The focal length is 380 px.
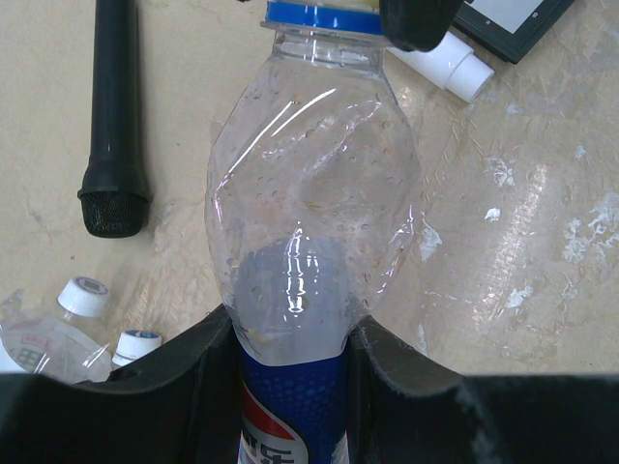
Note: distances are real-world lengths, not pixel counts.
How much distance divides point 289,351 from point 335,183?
0.042 meters

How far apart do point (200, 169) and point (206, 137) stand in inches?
1.08

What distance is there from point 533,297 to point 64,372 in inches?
12.80

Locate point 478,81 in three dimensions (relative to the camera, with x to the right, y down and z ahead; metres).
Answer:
(0.108, -0.101, 0.247)

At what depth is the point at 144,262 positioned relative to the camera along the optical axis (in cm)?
31.5

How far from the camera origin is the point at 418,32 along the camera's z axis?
0.070m

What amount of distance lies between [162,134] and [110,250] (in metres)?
0.110

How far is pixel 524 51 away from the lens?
248mm

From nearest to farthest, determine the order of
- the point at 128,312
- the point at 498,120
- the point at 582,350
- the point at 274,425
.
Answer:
1. the point at 274,425
2. the point at 582,350
3. the point at 498,120
4. the point at 128,312

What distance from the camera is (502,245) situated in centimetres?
25.9

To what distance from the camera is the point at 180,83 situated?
32.4cm

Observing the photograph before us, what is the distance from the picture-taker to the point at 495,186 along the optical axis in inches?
10.37

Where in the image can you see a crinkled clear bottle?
(309, 193)

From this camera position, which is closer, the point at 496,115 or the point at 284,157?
the point at 284,157

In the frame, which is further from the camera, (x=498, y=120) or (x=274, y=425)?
(x=498, y=120)

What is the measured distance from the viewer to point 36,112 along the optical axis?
354 millimetres

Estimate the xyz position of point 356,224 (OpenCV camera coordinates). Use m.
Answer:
(0.010, -0.002, 0.090)

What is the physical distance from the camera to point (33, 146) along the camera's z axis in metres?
0.351
